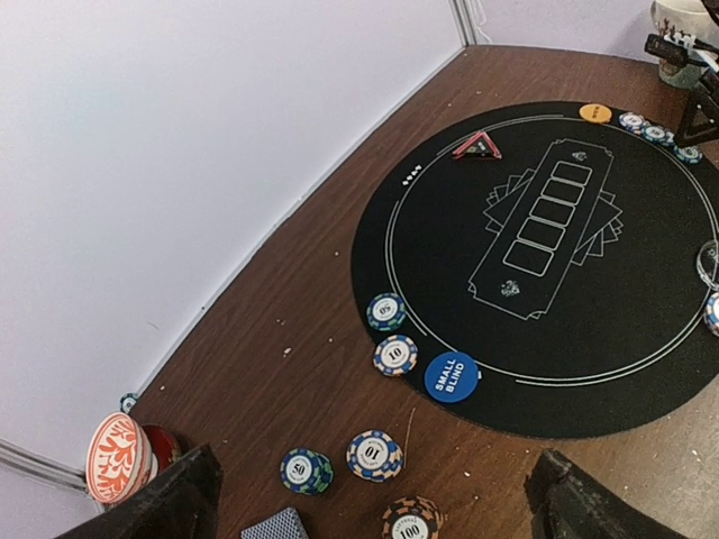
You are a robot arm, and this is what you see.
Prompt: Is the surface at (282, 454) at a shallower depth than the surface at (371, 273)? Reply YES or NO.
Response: YES

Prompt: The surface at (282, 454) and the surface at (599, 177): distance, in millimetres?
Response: 468 millimetres

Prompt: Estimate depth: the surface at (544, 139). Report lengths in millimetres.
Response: 455 millimetres

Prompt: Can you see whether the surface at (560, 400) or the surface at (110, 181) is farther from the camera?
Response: the surface at (110, 181)

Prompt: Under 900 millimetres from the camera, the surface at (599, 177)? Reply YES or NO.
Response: YES

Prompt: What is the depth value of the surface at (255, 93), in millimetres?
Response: 485 millimetres

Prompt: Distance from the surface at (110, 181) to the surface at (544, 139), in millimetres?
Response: 571 millimetres

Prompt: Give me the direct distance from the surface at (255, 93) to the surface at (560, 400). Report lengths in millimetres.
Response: 533 millimetres

